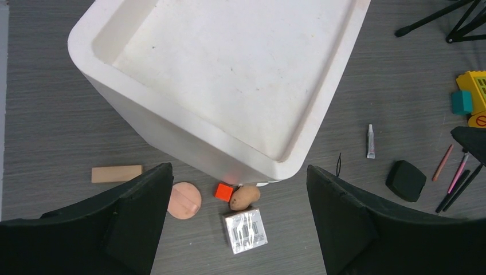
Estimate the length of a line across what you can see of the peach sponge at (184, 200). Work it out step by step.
Real span ≈ 5.8 cm
Endpoints: (181, 218), (189, 183)
Span in the image = √((189 - 181)² + (218 - 183)²) = 36 px
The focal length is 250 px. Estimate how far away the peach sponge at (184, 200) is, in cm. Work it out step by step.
Distance from the camera = focal length × real span / span in the image = 250 × 5.8 / 36 = 40.3 cm
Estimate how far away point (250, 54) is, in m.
0.23
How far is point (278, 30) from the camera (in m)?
0.24
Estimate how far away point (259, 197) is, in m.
0.42
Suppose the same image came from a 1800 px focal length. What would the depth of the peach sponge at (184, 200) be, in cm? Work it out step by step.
Distance from the camera = focal length × real span / span in the image = 1800 × 5.8 / 36 = 290.0 cm
